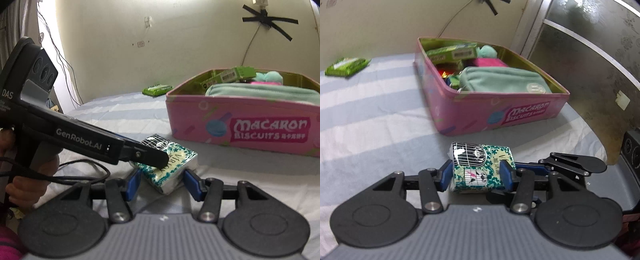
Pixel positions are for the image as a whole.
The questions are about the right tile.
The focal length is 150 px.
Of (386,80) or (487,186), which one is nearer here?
(487,186)

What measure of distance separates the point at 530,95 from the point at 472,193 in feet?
0.528

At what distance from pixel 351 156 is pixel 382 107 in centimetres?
9.9

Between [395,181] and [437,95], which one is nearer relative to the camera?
[395,181]

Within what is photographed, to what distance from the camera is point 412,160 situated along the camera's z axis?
0.163 metres

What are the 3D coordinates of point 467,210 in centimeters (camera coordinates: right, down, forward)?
(-0.4, 3.6, 6.1)

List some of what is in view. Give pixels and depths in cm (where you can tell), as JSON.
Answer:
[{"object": "mint pouch", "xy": [499, 82], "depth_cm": 24.5}, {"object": "striped bedsheet", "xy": [370, 111], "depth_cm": 19.0}, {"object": "patterned tissue pack", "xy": [480, 168], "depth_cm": 14.2}, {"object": "green packet", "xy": [347, 66]}, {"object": "pink biscuit tin", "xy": [499, 111], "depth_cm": 21.0}]

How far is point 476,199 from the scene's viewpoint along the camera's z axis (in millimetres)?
148

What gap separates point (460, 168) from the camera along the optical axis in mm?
135

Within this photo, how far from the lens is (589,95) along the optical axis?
0.459 m

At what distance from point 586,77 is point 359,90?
2.332 ft

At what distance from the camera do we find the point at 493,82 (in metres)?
0.237

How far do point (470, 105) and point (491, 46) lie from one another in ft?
1.182

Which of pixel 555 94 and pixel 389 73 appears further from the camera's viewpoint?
pixel 389 73

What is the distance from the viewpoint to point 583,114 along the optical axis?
50.6cm

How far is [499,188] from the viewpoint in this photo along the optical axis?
0.138 meters

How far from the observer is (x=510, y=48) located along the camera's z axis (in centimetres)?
63.6

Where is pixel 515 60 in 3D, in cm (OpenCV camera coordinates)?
(12.5, -22.3, 43.6)
